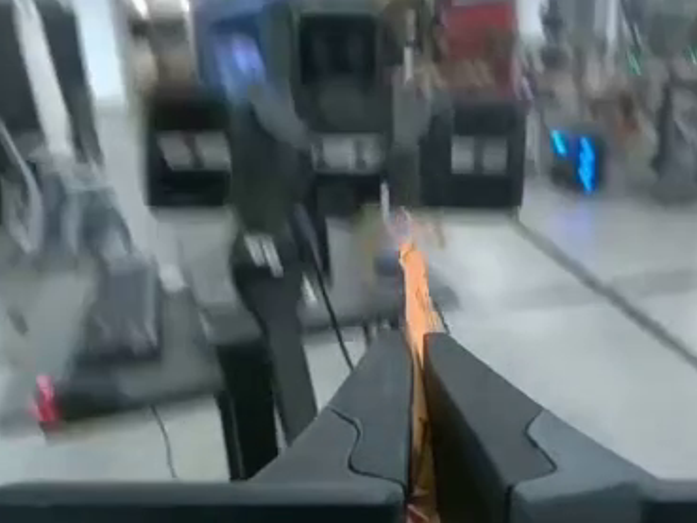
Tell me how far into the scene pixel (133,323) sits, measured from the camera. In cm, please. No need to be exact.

Roughly 114 centimetres.

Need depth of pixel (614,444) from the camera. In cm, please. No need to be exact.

Roughly 223 centimetres.

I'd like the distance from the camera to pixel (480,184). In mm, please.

Roughly 320 millimetres.

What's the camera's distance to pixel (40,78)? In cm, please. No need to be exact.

Roughly 326 centimetres.

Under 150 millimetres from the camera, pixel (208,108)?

No.

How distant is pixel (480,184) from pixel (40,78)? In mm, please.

Roughly 3541 millimetres.

